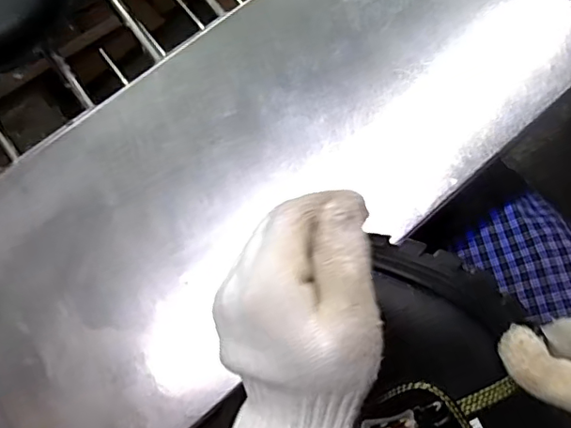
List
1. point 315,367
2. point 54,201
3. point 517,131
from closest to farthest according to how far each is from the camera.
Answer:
point 315,367, point 517,131, point 54,201

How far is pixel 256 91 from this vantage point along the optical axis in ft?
1.400

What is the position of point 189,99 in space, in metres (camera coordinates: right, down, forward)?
(-0.075, -0.093, 0.435)

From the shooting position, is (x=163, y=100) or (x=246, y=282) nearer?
(x=246, y=282)

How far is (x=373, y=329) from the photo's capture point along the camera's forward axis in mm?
274

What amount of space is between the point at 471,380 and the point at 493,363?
0.015 m

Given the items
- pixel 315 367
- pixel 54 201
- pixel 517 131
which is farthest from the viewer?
pixel 54 201

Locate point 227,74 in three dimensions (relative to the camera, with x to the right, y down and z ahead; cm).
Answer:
(-4.6, -11.4, 43.2)

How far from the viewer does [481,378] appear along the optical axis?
29.9 cm

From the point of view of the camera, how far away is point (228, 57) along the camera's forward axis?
432mm

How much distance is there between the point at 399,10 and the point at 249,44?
0.419ft

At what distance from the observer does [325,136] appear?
414mm

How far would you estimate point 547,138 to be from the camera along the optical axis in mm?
1082

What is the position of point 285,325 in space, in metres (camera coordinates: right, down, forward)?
(0.001, 0.052, 0.272)

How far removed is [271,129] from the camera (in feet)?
1.381

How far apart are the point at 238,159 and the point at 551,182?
2.936ft

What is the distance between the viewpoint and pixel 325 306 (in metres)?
0.273

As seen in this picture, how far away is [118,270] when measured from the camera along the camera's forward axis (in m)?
0.416

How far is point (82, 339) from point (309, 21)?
288mm

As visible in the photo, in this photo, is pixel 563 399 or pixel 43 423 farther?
pixel 43 423

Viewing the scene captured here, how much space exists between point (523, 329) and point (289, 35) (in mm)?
282

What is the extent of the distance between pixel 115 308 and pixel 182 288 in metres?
0.047
